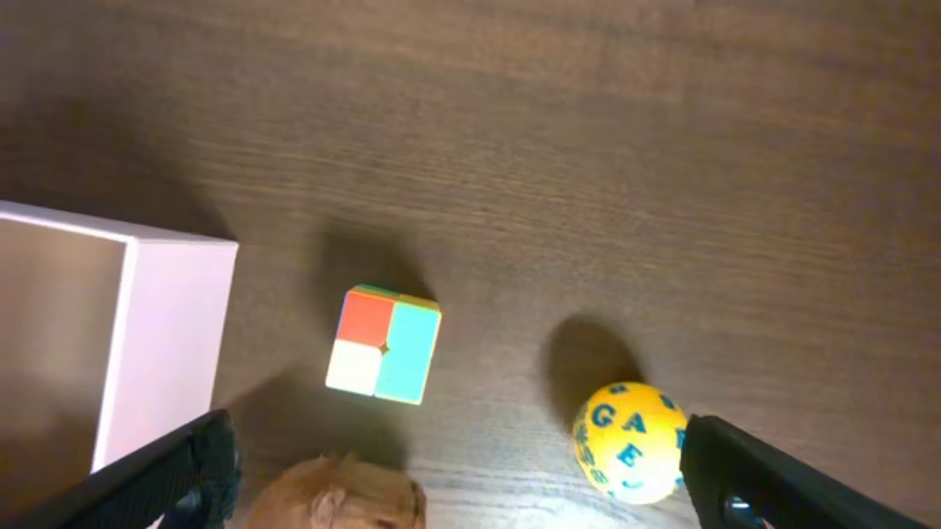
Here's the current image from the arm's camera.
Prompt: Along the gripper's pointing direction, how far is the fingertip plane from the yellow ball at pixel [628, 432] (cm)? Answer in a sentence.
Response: For the fingertips to be even with the yellow ball at pixel [628, 432], the arm must advance 12 cm.

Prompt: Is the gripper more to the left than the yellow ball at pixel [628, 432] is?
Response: Yes.

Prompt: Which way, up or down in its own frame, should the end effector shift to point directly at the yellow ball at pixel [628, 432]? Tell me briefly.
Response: Move the gripper down.

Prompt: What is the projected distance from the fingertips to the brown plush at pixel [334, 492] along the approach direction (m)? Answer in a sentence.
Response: Projected onto the approach axis, the distance from the fingertips to the brown plush at pixel [334, 492] comes to 0.09 m.

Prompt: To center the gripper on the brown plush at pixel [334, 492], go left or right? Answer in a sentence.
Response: For alignment with the brown plush at pixel [334, 492], the direction of travel is left.

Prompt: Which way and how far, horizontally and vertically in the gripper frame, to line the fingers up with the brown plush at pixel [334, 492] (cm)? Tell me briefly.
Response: Go 7 cm to the left and 13 cm down.

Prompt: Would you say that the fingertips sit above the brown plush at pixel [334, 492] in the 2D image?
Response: Yes.

